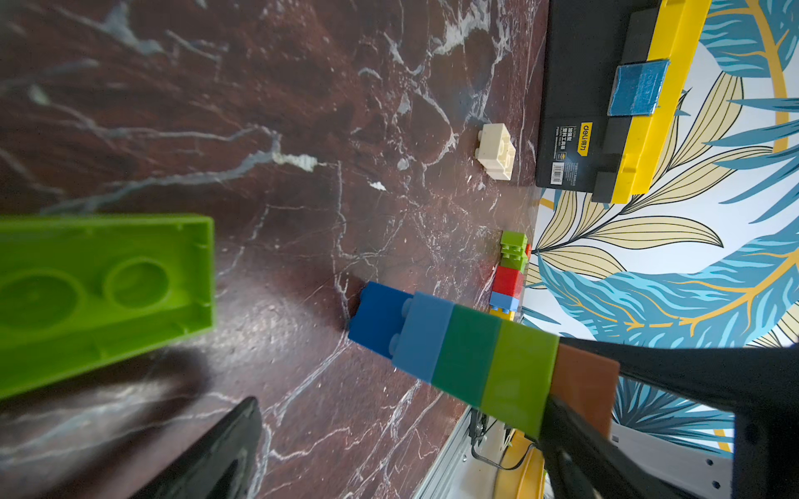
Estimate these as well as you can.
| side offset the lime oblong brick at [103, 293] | Left 2.7 in. |
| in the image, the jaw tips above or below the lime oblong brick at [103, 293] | Below. |
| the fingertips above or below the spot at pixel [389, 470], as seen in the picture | Above. |
